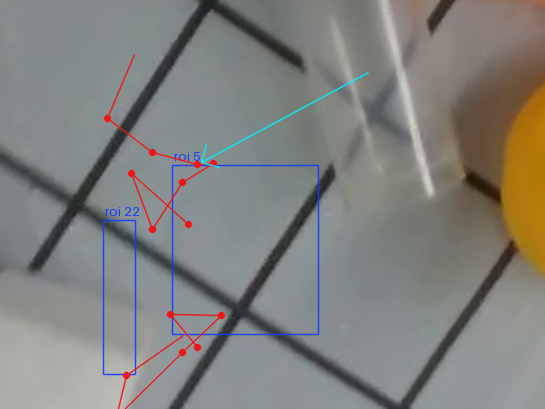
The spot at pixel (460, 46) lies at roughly 22.0cm from the camera.
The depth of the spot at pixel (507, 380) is 22.7cm.
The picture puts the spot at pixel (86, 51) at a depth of 22.0cm.
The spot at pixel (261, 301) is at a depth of 22.4cm.
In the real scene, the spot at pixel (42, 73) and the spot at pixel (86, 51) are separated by 1.0cm, point to point.
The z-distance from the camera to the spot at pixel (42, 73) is 22.0cm.
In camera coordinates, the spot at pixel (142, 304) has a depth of 22.3cm.
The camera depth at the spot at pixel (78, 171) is 22.1cm.
